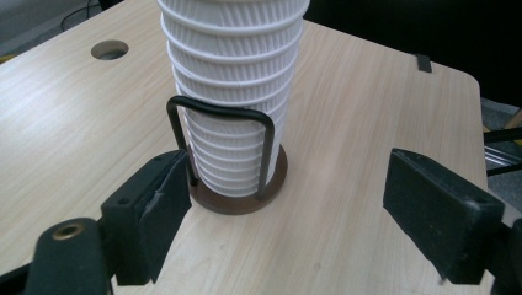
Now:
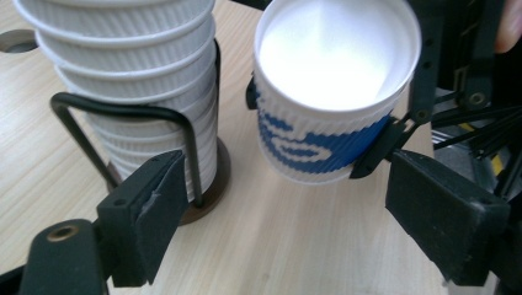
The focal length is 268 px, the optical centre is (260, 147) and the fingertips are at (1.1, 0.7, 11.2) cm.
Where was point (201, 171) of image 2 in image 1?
[269, 166]
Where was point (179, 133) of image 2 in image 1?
[261, 131]
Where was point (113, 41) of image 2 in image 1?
[234, 59]
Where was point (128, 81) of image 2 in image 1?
[234, 89]
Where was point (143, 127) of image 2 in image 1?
[234, 125]
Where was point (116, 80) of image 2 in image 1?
[226, 87]
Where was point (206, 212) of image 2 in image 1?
[264, 204]
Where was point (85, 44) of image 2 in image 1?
[213, 61]
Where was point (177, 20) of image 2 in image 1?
[280, 43]
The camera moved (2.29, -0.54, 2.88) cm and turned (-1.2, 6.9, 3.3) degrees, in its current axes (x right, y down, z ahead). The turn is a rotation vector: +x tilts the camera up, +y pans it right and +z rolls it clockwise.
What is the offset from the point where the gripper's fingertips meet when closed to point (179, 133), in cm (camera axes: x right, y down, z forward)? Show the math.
In image 1: (261, 131)
Lens distortion: small
Corrected for the turn = (261, 131) rotated by (1.2, -6.9, -3.3) degrees = (227, 126)
Disparity in x = 227 - 179 = 48 px
Pixels from centre = 227 - 260 = -33 px
Depth = (focal length * move right - pixels from centre * move ahead) / disparity = (268 * 2.29 - (-33) * 2.88) / 48 = (613.72 - (-95.04)) / 48 = 708.76 / 48 = 14.8 cm
Right of the camera = (x - centre x) * depth / focal length = (179 - 260) * 14.8 / 268 = -4.5 cm
Down from the camera = (y - centre y) * depth / focal length = (133 - 147) * 14.8 / 268 = -0.8 cm
Offset = (right, down, depth) - fingertips = (-4.5, -0.8, 14.8) - (1.1, 0.7, 11.2) = (-5.6, -1.5, 3.6) cm
Would closing now pinch that exact spot? no
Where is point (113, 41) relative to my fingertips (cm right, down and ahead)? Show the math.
In image 1: (234, 59)
Lens distortion: small
Corrected for the turn = (234, 59) rotated by (1.2, -6.9, -3.3) degrees = (195, 53)
Disparity in x = 195 - 113 = 82 px
Pixels from centre = 195 - 260 = -65 px
Depth = (focal length * move right - pixels from centre * move ahead) / disparity = (268 * 2.29 - (-65) * 2.88) / 82 = (613.72 - (-187.2)) / 82 = 800.92 / 82 = 9.8 cm
Right of the camera = (x - centre x) * depth / focal length = (113 - 260) * 9.8 / 268 = -5.4 cm
Down from the camera = (y - centre y) * depth / focal length = (41 - 147) * 9.8 / 268 = -3.9 cm
Offset = (right, down, depth) - fingertips = (-5.4, -3.9, 9.8) - (1.1, 0.7, 11.2) = (-6.5, -4.6, -1.4) cm
Would closing now pinch that exact spot? no
